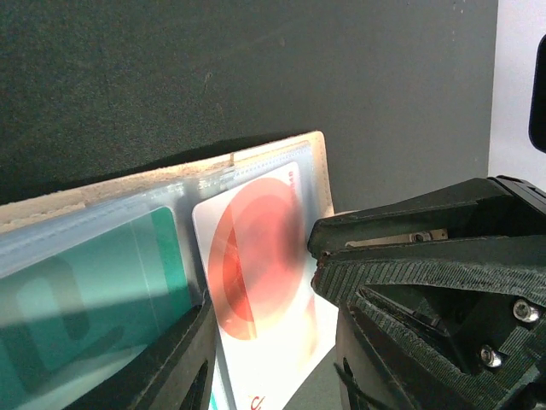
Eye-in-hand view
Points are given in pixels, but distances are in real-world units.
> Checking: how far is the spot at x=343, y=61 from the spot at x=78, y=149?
I'd say 5.0 in.
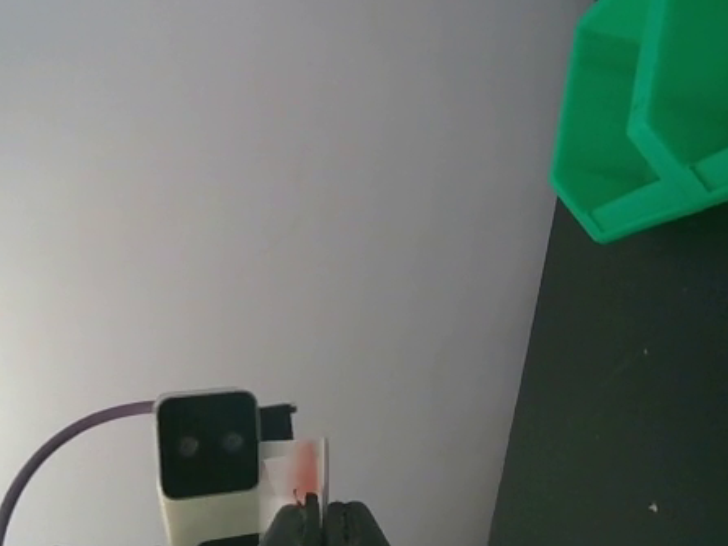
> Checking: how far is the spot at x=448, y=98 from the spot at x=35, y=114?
I'd say 18.3 in.
